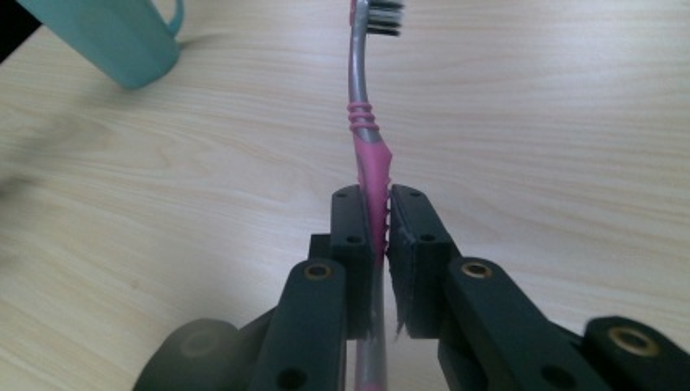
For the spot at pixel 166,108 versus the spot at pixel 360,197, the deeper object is the spot at pixel 166,108.
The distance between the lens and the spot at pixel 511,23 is 26 cm.
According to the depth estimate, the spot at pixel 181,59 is 35 cm from the camera.
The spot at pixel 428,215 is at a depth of 9 cm.
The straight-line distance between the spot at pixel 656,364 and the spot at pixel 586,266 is 14 cm.
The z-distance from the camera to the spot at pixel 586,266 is 17 cm.
